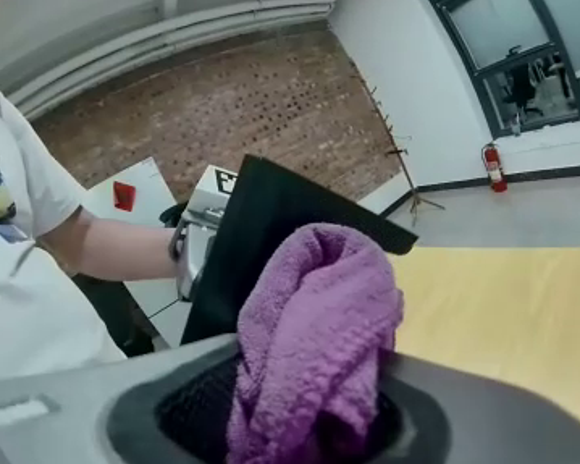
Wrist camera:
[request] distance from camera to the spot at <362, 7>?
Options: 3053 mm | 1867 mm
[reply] 1867 mm
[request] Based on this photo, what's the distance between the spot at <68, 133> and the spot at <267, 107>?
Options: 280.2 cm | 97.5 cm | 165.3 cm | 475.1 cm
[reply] 165.3 cm
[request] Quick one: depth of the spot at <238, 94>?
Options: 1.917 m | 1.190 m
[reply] 1.917 m
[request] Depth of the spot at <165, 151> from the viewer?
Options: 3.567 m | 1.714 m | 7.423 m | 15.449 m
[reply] 1.714 m
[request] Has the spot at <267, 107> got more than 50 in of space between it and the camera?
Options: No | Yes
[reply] Yes
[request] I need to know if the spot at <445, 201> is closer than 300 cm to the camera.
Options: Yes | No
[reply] Yes
